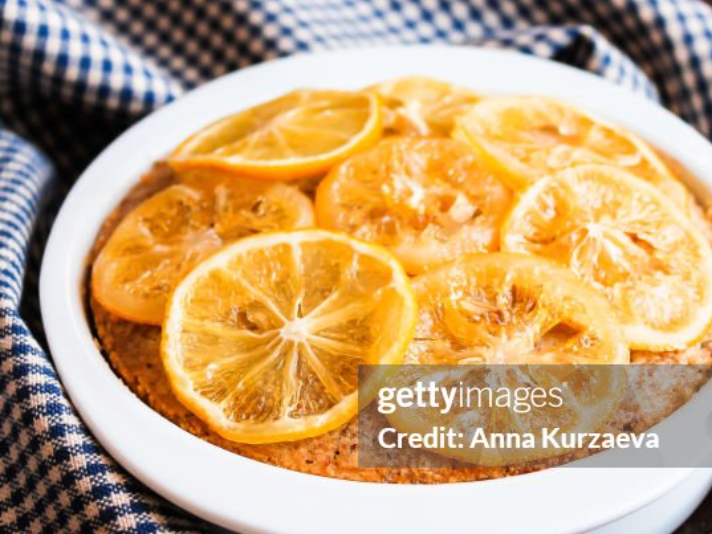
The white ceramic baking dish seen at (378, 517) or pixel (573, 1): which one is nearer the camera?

The white ceramic baking dish seen at (378, 517)

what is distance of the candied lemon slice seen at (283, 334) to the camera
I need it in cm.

49.7 centimeters

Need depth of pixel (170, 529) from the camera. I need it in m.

0.483 meters

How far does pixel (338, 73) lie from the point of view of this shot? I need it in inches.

23.4 inches

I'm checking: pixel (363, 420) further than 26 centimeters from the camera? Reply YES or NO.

YES

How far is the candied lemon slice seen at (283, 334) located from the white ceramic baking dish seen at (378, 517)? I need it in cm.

5.4 centimeters

